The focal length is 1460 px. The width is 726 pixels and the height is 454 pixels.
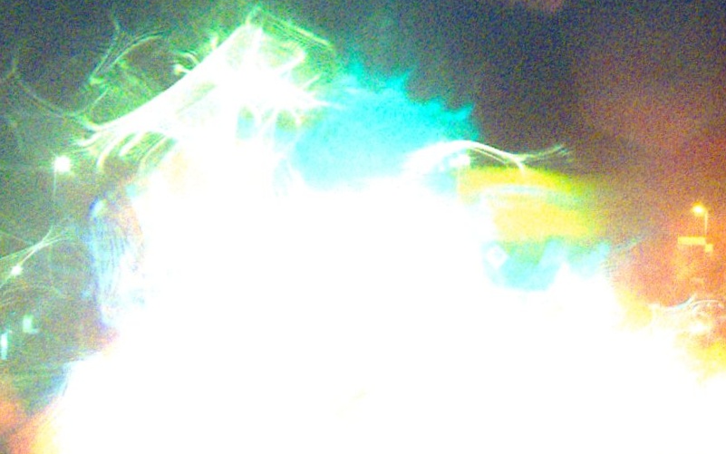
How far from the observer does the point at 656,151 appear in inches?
1943

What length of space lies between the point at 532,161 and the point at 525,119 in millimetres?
1401

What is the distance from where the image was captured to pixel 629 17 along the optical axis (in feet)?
161

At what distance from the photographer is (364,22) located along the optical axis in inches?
222

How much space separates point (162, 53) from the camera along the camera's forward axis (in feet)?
76.7

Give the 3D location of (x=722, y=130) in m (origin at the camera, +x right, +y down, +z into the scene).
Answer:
(11.79, -3.01, 47.75)

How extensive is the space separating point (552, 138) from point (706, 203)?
6928 mm

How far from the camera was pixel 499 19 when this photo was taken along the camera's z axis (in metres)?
49.5

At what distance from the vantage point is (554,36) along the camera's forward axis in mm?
49472

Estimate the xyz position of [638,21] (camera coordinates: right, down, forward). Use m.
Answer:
(9.21, -6.53, 49.00)

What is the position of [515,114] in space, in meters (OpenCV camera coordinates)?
(5.19, -3.64, 49.85)

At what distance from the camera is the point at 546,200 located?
164 feet

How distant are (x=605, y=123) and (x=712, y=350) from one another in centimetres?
4028

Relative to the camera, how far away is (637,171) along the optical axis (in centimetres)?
4940

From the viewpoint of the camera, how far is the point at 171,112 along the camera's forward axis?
23636 millimetres

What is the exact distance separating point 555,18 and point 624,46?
2517mm

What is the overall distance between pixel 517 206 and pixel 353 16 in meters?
44.5

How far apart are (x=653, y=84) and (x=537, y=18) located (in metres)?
4.43
